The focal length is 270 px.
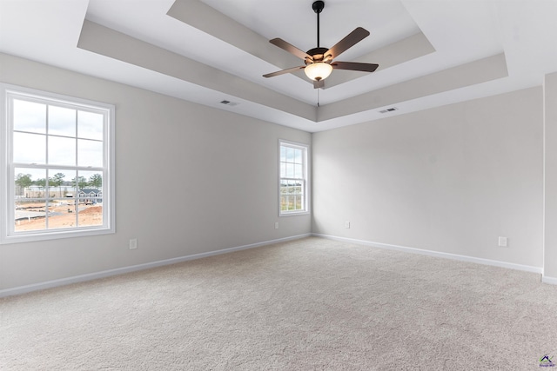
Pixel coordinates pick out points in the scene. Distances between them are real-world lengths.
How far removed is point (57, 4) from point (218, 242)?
141 inches

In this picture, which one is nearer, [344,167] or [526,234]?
[526,234]

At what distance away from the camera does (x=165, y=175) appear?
404 cm

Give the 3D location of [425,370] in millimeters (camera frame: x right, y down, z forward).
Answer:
(919, 1162, 1691)

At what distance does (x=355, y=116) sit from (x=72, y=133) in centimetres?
444

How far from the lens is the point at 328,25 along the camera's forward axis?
3.22 metres

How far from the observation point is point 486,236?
4.05 m

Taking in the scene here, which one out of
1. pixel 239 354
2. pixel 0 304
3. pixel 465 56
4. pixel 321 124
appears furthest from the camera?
pixel 321 124

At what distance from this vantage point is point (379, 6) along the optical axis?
2893mm

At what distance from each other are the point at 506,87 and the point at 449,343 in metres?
3.58

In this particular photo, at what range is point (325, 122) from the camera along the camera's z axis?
5578 mm

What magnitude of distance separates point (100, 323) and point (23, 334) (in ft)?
1.73

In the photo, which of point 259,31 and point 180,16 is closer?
point 180,16

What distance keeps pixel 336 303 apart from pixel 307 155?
4172mm

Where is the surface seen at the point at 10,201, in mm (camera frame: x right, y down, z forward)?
(-2884, 168, 2898)

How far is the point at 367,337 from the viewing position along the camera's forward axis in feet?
6.78

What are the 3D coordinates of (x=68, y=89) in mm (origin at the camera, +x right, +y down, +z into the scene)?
(-2511, -1144, 3225)

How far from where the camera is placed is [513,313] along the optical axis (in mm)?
2451

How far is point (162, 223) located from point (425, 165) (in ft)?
14.5

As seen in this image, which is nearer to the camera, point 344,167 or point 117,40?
point 117,40

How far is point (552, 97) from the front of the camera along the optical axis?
10.7 ft

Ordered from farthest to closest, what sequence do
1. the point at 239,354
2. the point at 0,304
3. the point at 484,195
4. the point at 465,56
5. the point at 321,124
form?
the point at 321,124
the point at 484,195
the point at 465,56
the point at 0,304
the point at 239,354

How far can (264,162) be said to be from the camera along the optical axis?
5.46m
